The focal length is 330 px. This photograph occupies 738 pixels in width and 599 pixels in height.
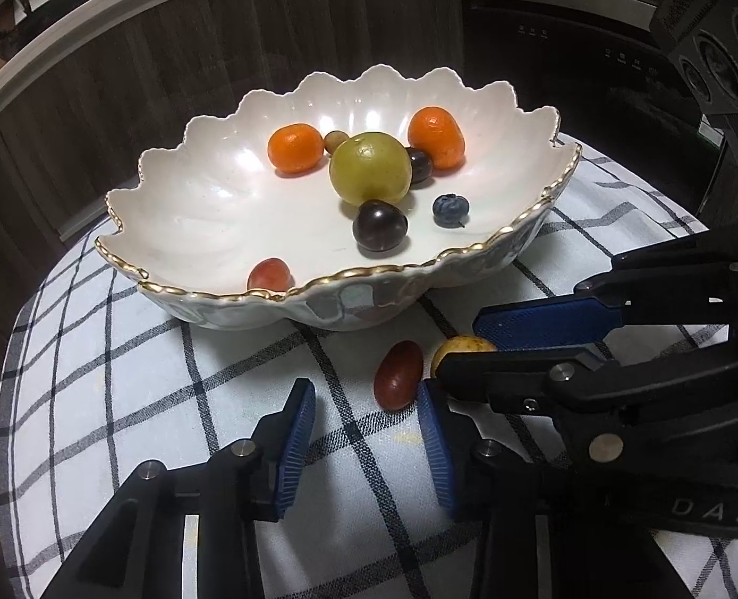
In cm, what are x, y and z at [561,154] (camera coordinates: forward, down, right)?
(12.7, -7.1, 9.3)

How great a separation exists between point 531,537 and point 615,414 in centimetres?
3.0

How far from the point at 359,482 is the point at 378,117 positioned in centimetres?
27.8

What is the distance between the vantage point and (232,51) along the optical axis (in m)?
0.426

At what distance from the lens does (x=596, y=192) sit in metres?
0.183

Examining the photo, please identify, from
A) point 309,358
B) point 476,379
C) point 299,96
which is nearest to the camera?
point 476,379

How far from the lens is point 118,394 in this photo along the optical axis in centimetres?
13.6

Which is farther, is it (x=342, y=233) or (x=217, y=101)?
(x=217, y=101)

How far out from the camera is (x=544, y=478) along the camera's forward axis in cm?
6.1

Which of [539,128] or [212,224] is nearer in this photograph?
[539,128]

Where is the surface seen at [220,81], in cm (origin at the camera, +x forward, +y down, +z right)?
(45.7, -40.3, -27.2)

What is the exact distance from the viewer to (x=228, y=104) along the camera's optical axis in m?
0.498

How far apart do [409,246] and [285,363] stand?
90 millimetres

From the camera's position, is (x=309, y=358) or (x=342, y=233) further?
(x=342, y=233)

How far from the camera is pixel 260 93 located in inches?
9.88

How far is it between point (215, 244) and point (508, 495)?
0.674 feet

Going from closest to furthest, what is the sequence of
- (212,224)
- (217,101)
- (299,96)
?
1. (212,224)
2. (299,96)
3. (217,101)

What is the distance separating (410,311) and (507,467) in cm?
9.7

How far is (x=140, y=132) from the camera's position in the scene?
43.7 centimetres

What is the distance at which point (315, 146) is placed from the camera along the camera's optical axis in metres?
0.231

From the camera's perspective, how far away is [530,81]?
0.479 m

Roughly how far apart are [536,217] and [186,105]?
628 millimetres

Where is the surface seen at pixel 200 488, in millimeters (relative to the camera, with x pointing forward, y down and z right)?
(61, 45, -40)
